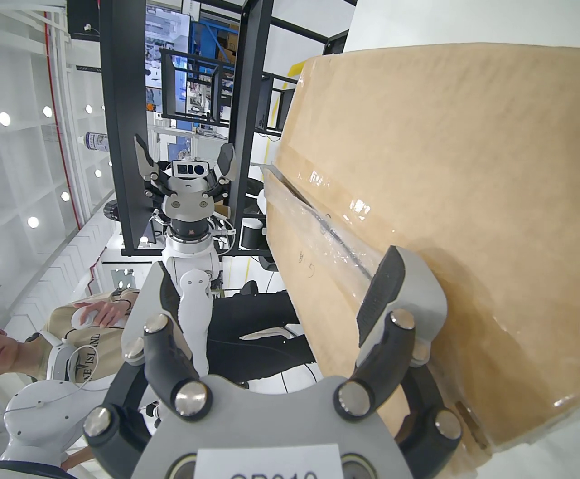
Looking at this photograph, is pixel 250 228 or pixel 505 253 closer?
pixel 505 253

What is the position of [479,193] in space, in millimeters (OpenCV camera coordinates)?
(73, -16, 77)

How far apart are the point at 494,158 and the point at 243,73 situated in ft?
2.59

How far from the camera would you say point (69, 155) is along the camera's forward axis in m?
3.98

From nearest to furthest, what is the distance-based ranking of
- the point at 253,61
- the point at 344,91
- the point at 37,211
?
the point at 344,91 → the point at 253,61 → the point at 37,211

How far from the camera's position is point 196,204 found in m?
0.33

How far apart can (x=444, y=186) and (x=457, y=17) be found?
0.31 m

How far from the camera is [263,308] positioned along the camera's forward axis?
0.86 m

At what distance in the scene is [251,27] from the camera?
1.867 ft

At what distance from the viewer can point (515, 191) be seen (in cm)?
6.7

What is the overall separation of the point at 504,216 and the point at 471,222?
1.1cm

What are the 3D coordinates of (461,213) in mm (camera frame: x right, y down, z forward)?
(71, -9, 83)

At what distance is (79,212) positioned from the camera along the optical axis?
4385mm

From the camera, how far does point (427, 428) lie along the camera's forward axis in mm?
56

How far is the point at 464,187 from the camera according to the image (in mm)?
82

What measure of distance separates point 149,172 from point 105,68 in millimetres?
370

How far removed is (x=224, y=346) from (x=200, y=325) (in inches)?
15.04

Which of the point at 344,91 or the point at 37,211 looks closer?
the point at 344,91

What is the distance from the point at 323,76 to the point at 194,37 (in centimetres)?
297.9

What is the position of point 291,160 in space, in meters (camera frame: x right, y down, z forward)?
(0.010, -0.084, 0.249)

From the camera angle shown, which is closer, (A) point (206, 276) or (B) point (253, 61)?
(A) point (206, 276)

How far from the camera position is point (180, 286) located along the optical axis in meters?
0.40

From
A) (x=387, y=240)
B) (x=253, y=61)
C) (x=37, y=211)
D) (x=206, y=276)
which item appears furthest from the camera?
(x=37, y=211)
